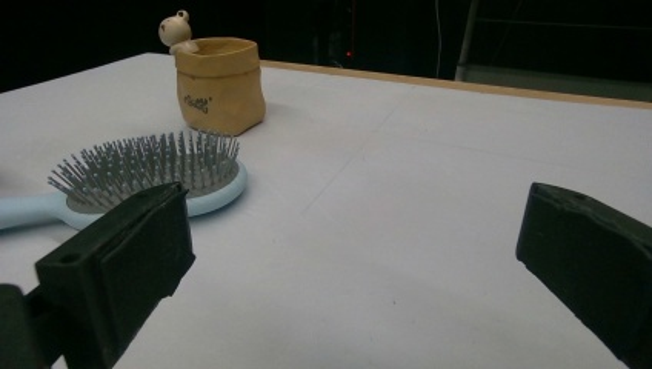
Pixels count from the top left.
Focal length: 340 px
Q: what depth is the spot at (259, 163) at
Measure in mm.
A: 282 millimetres
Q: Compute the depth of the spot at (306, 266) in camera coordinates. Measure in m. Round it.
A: 0.19 metres
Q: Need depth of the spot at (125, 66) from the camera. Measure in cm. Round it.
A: 56 centimetres
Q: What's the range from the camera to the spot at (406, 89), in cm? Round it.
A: 42 centimetres
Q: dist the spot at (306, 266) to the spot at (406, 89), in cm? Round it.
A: 31 centimetres
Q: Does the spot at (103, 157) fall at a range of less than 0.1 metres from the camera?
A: No
